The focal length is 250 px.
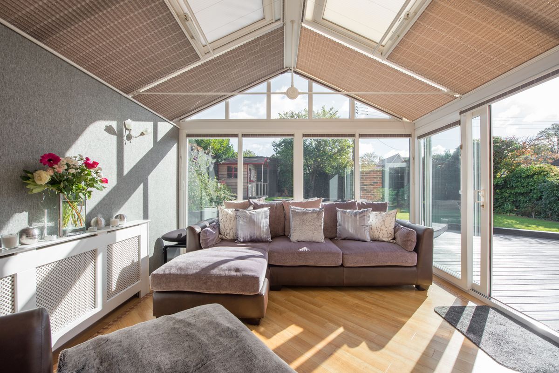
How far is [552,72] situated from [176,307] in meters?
3.59

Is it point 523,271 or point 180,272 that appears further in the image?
point 523,271

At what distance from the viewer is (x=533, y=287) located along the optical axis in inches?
97.7

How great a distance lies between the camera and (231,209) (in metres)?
3.42

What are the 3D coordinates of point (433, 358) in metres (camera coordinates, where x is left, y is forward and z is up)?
(-1.06, 1.72, -1.18)

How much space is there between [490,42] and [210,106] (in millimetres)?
3730

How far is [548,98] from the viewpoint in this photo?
6.90 ft

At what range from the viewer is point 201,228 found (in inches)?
118

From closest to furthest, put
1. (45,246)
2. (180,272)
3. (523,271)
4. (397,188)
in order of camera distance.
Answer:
1. (45,246)
2. (180,272)
3. (523,271)
4. (397,188)

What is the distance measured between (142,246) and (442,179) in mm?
3928

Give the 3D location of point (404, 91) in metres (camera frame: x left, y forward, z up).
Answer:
(-1.71, 3.43, 1.31)

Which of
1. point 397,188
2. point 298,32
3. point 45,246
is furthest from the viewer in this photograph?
point 397,188

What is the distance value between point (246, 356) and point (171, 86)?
3256mm

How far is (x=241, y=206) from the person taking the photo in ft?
11.7

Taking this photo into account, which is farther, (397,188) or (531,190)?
(397,188)

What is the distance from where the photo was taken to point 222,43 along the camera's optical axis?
2.93m

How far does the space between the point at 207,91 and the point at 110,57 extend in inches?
64.0

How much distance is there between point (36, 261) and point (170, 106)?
2664 mm

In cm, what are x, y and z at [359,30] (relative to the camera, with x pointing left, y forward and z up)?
(-89, 279, 173)

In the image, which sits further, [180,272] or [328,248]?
[328,248]

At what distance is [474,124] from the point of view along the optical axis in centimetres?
289

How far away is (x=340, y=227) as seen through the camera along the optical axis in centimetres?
339

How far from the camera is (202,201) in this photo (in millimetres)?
4379
